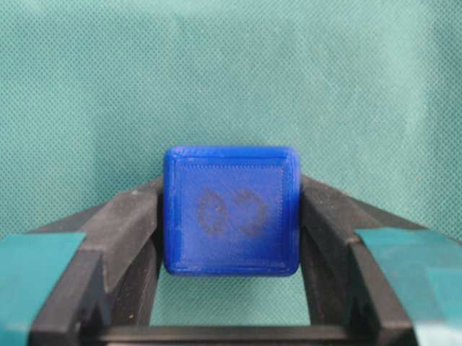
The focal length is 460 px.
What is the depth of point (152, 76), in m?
0.166
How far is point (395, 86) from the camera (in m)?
0.166
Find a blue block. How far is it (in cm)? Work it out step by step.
Pixel: (231, 213)
Edge pixels: (163, 211), (299, 211)
Size in the image = 299 - 163 = 136 px
Physical size ≈ 3.9 cm
Distance = focal length * physical size / size in the image = 460 * 3.9 / 136 = 13.2 cm
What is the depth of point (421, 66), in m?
0.166
